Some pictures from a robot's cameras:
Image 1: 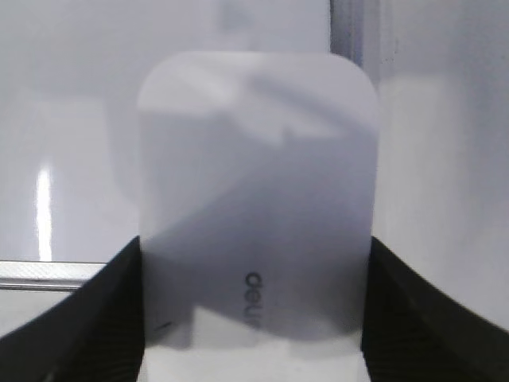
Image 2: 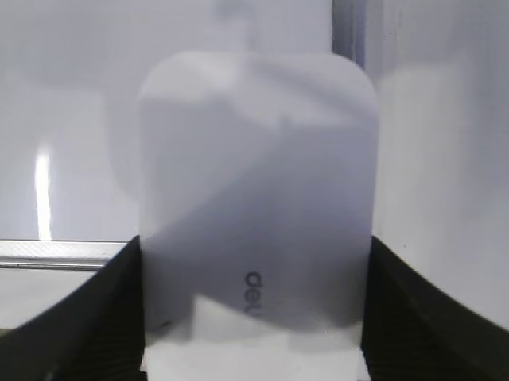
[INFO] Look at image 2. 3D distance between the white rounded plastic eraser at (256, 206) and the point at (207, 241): 1.6 centimetres.
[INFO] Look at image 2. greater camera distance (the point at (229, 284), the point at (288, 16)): The point at (288, 16).
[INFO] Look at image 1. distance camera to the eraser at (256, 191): 10.1 centimetres.
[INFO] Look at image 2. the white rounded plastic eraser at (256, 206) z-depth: 10.1 centimetres.
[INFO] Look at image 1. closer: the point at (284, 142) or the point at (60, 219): The point at (284, 142).
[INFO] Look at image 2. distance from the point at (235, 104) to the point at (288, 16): 15.2 centimetres.
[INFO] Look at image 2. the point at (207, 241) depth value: 10.3 centimetres.
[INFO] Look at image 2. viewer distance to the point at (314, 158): 10.0 centimetres.
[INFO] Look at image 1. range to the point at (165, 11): 24.0 centimetres.
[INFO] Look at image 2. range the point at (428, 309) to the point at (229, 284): 5.0 centimetres.
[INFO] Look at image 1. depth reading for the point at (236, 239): 10.3 centimetres.
